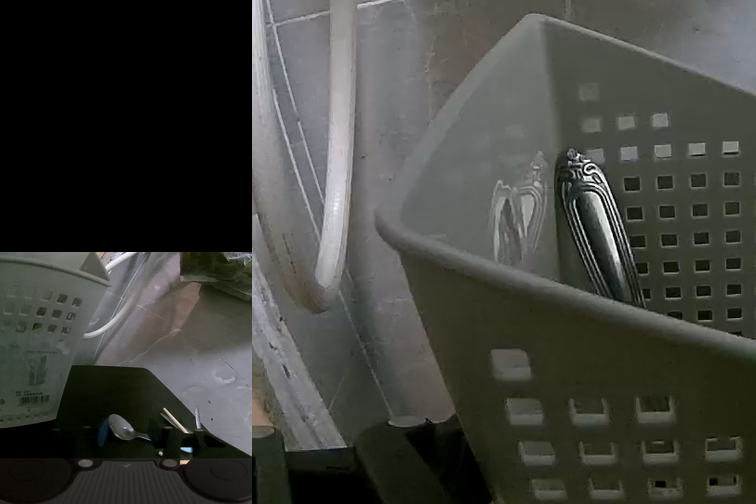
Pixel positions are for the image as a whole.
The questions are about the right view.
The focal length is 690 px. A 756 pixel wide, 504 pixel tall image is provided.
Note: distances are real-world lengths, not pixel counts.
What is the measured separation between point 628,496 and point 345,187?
1.326 feet

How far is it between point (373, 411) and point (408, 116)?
30.1 cm

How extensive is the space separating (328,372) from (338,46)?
11.21 inches

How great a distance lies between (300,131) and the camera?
0.539 meters

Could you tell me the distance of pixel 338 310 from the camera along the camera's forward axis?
61.4 centimetres

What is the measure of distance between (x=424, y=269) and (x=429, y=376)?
581 mm

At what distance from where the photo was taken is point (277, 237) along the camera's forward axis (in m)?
0.334

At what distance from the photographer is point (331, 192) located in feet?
1.564

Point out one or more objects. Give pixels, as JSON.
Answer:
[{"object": "grey perforated basket", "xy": [684, 328]}]

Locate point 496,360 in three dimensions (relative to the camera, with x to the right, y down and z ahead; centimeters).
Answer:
(-0.1, 1.5, 9.7)

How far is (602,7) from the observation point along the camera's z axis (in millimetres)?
441

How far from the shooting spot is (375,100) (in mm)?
511

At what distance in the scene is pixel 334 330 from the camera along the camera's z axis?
0.608m

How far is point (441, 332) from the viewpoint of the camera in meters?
0.097

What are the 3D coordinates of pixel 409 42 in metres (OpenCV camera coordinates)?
(-0.072, -0.146, 0.481)
